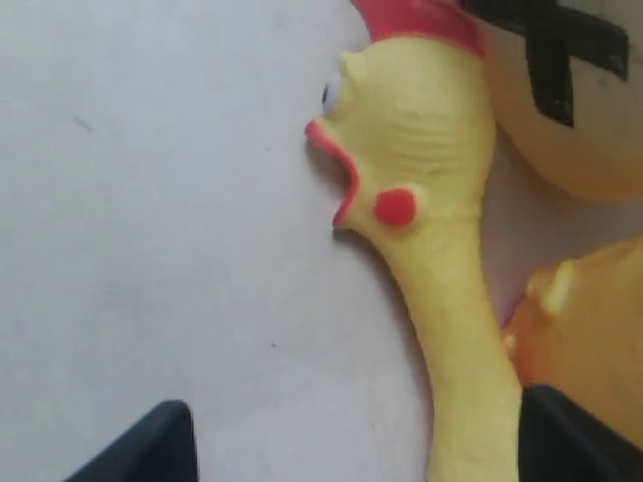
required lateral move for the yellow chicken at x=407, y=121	Right
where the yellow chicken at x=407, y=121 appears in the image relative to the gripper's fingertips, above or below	Above
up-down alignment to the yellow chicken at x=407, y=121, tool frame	Up: 5 centimeters
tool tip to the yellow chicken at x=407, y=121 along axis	8 centimeters
